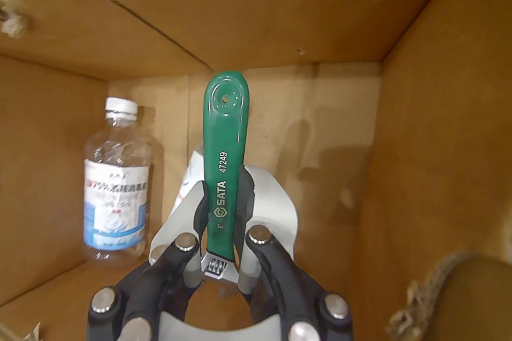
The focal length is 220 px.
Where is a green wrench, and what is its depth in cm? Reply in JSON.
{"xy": [225, 125], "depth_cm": 10.8}
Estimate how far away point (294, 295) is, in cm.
6.6
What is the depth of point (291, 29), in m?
0.123
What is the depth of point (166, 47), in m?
0.159
